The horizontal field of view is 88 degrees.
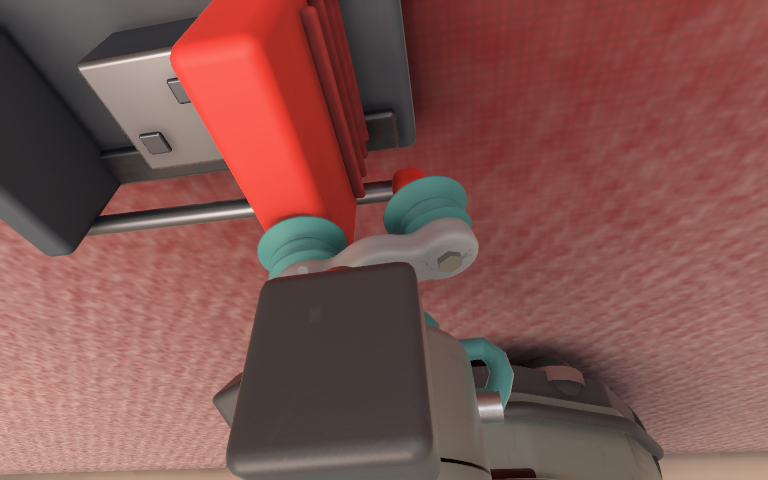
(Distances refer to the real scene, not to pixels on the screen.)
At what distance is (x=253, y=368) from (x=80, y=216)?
227mm

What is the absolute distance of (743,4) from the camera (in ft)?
0.72

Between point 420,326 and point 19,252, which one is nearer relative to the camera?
point 420,326

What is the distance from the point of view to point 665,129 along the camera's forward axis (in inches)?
10.94

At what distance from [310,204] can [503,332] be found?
0.42 metres

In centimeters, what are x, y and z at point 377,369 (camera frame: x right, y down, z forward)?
(-0.1, 2.1, 6.3)

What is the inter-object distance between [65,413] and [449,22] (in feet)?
3.02

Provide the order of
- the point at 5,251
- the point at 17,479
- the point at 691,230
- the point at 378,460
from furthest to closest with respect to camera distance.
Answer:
the point at 17,479 → the point at 5,251 → the point at 691,230 → the point at 378,460

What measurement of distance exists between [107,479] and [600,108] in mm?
1402

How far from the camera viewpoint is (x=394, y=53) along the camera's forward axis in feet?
0.68

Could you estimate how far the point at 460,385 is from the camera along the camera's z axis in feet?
0.30

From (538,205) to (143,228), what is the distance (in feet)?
0.95

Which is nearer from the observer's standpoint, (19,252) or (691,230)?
(691,230)

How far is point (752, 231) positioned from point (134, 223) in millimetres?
491

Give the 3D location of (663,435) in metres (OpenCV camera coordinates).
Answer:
(0.561, 0.392, 0.797)

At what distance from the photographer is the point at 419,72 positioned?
0.25 m

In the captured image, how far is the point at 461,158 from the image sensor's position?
0.30 meters

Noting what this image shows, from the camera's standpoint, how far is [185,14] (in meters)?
0.19

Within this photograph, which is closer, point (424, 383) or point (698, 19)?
point (424, 383)

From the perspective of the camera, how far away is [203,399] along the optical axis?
2.211ft

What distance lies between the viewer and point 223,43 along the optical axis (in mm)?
98

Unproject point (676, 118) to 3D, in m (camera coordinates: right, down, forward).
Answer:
(0.200, -0.083, 0.271)

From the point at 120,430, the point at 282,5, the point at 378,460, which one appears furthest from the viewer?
the point at 120,430
